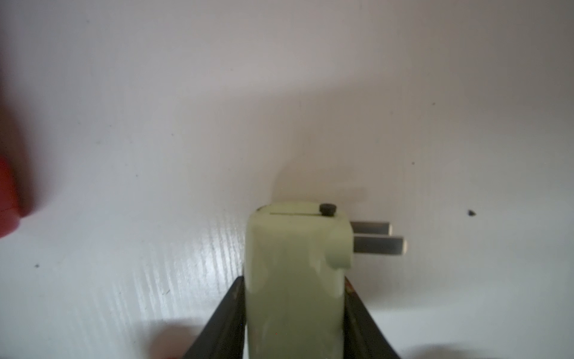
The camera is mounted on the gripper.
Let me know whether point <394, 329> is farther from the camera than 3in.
Yes.

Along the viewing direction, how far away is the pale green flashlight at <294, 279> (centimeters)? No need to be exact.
Approx. 7cm.

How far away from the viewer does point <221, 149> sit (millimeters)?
Approx. 87mm.

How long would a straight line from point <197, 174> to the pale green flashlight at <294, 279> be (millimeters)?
Approx. 58mm.

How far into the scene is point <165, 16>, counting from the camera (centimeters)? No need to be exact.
Approx. 8cm.

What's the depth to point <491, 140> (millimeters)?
Approx. 88mm.

